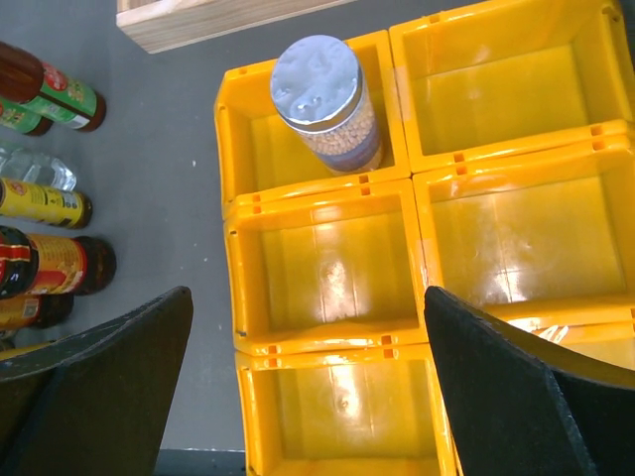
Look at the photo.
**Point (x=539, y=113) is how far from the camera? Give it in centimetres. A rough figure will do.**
Point (x=539, y=113) lies at roughly 34 centimetres from the camera.

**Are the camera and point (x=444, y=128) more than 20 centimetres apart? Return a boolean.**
True

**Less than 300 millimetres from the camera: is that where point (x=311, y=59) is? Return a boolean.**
True

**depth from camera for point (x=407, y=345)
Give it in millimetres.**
Point (x=407, y=345) lies at roughly 276 millimetres from the camera.

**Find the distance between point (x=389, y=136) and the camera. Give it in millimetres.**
From the viewpoint of this photo, point (x=389, y=136) is 316 millimetres away.

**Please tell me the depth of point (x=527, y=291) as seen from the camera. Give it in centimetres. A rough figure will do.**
The camera is separated from point (x=527, y=291) by 33 centimetres.

